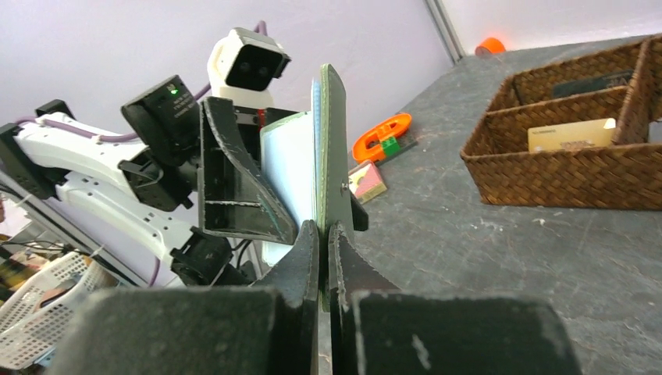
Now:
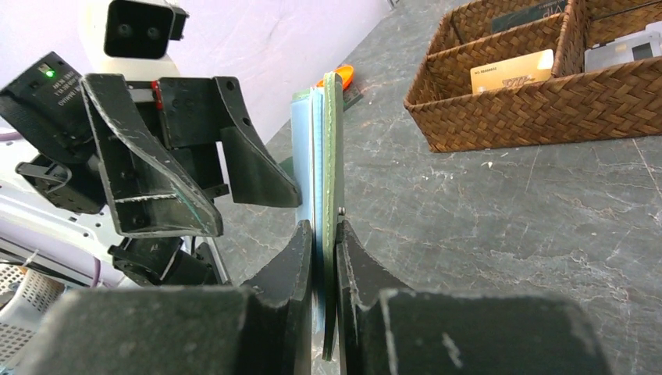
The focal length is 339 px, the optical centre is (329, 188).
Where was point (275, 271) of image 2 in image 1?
on the gripper
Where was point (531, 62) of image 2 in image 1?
[591, 128]
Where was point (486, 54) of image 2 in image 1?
[546, 116]
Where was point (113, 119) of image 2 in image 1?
[221, 134]
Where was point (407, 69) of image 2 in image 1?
[463, 122]
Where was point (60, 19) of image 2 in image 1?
[165, 51]
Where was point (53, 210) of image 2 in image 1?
[134, 207]
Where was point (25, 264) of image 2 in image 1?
[91, 255]
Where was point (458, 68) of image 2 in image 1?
[516, 127]
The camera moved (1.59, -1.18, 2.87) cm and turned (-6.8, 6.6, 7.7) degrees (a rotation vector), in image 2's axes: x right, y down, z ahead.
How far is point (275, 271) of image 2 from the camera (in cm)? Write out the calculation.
Same point in image 1: it moves with the camera, so can't triangulate
Estimated depth ≈ 8.9 cm
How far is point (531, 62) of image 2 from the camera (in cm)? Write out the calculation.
Same point in image 1: (591, 128)
Lens distortion: small
Corrected for the turn = (591, 128) rotated by (6.8, -6.6, -7.7) degrees = (529, 61)
Shift in x = 529 − 531 = -2 px, too small to triangulate
Estimated depth ≈ 35.9 cm
